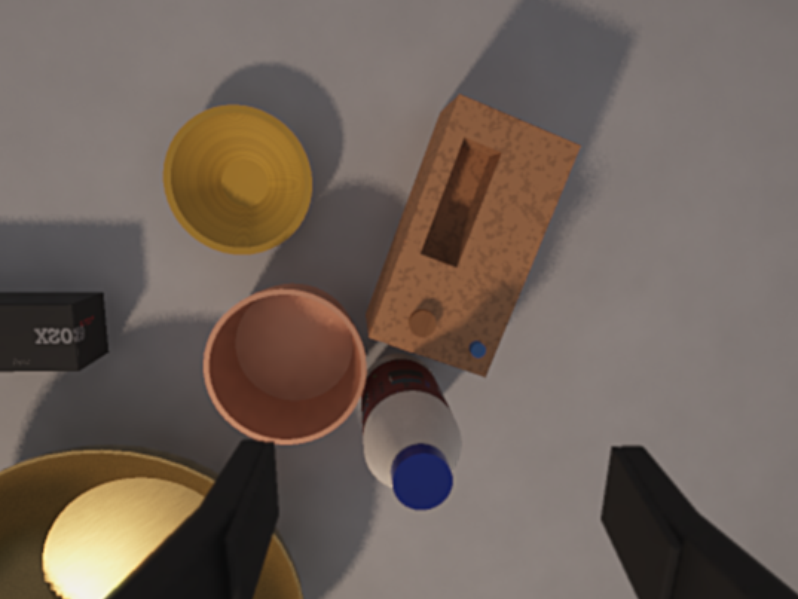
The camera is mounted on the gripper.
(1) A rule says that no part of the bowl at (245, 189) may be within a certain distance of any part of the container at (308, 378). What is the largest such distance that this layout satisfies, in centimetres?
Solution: 2 centimeters
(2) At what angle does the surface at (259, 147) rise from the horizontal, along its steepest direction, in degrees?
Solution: 44 degrees
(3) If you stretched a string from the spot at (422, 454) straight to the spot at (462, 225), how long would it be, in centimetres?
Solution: 15 centimeters
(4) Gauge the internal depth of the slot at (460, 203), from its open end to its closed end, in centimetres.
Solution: 3 centimeters
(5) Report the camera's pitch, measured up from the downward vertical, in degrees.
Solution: 10 degrees
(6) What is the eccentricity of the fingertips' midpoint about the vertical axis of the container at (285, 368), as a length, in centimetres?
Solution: 7 centimeters
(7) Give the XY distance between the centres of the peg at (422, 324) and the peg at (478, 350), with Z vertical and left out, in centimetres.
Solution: 4 centimeters
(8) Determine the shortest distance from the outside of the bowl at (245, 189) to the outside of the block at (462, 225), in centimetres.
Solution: 6 centimeters
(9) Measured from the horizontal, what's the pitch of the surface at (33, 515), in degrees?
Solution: 41 degrees
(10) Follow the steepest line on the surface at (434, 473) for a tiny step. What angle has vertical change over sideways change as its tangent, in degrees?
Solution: 0 degrees
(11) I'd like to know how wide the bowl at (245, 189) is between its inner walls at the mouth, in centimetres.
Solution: 8 centimeters
